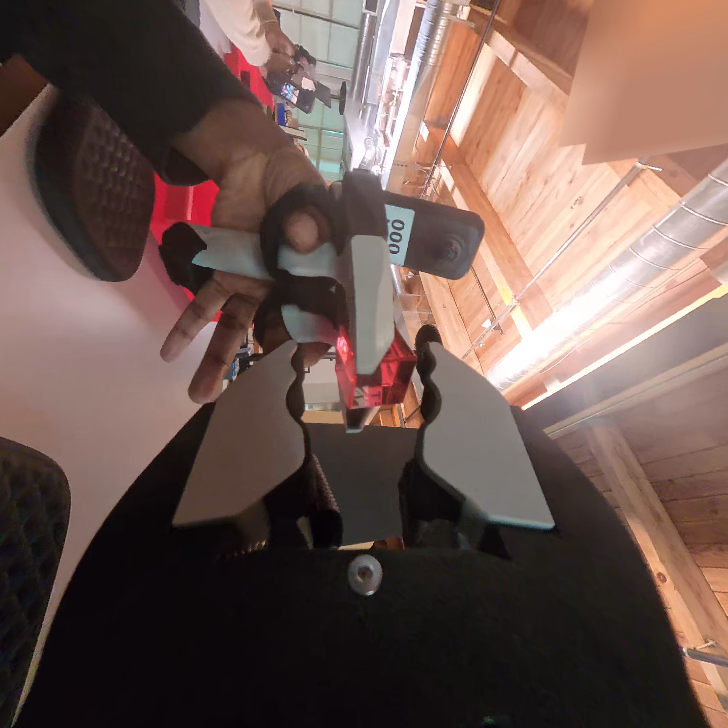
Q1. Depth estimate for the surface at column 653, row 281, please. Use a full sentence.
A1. Relative to the camera, the surface at column 653, row 281 sits at a depth of 158.4cm.

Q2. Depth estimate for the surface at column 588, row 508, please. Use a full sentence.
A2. Relative to the camera, the surface at column 588, row 508 sits at a depth of 6.4cm.

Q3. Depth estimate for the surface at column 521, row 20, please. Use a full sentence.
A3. Relative to the camera, the surface at column 521, row 20 sits at a depth of 324.8cm.

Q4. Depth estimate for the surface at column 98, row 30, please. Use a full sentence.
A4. Relative to the camera, the surface at column 98, row 30 sits at a depth of 16.2cm.

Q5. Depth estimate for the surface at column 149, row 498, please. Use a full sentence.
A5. Relative to the camera, the surface at column 149, row 498 sits at a depth of 6.5cm.

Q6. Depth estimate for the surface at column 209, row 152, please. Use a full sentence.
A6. Relative to the camera, the surface at column 209, row 152 sits at a depth of 18.9cm.

